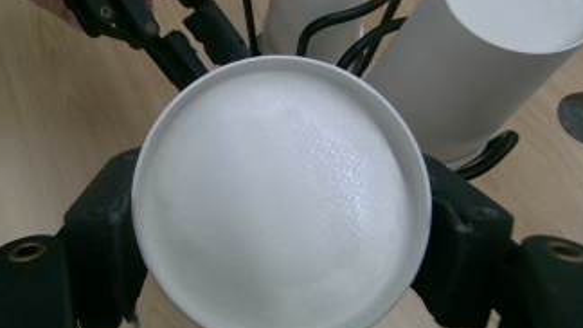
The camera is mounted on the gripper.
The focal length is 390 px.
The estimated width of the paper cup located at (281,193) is 0.06 m.
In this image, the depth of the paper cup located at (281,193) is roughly 0.08 m.
